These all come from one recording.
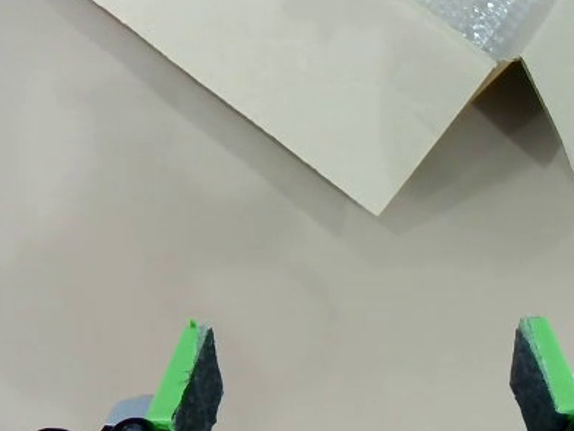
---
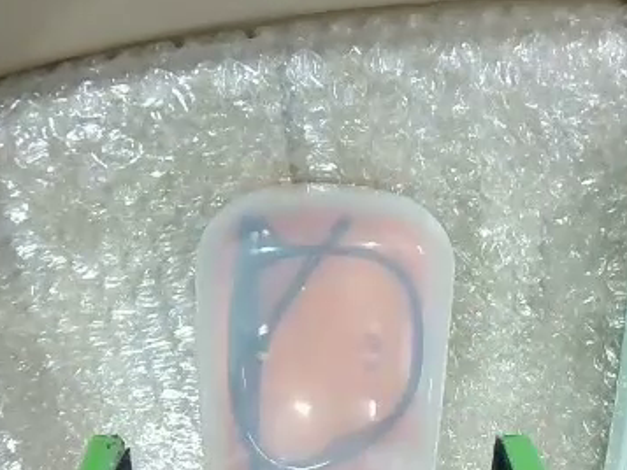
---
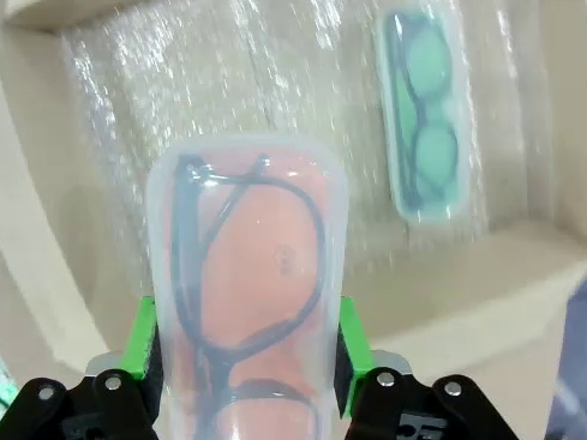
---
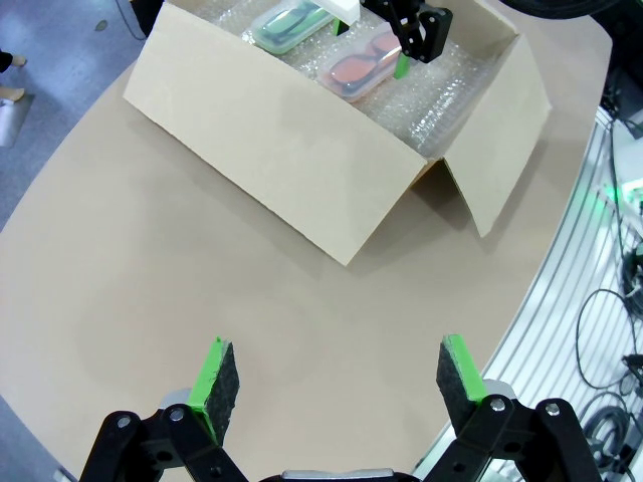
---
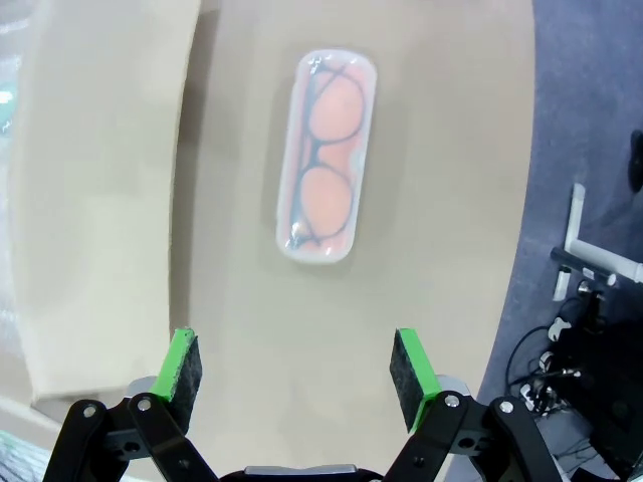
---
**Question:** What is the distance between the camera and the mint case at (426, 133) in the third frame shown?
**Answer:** 29.7 cm

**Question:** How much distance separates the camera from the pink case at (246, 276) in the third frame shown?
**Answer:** 12.6 cm

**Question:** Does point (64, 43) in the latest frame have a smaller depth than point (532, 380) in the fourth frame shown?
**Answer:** yes

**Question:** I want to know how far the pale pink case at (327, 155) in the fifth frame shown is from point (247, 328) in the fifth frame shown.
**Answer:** 16.6 cm

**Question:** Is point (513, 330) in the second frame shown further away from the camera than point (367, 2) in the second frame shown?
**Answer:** yes

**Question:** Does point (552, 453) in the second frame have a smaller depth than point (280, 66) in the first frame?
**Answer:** yes

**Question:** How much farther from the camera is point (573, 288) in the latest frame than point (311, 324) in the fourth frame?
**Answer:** 86.0 cm

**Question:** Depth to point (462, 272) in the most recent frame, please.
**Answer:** 31.5 cm

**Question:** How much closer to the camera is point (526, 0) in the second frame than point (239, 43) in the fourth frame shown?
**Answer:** 16.9 cm

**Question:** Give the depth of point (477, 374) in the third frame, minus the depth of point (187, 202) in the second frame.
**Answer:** 25.6 cm

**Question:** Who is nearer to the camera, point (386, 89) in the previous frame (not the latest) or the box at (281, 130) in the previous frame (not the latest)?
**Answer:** the box at (281, 130) in the previous frame (not the latest)

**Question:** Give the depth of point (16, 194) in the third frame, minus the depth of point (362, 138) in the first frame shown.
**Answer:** -11.7 cm

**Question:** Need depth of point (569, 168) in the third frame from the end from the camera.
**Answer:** 29.4 cm

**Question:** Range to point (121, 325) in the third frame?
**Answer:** 26.7 cm

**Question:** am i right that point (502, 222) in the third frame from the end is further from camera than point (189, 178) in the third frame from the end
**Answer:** yes

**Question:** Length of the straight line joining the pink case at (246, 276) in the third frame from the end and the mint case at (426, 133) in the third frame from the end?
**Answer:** 21.7 cm

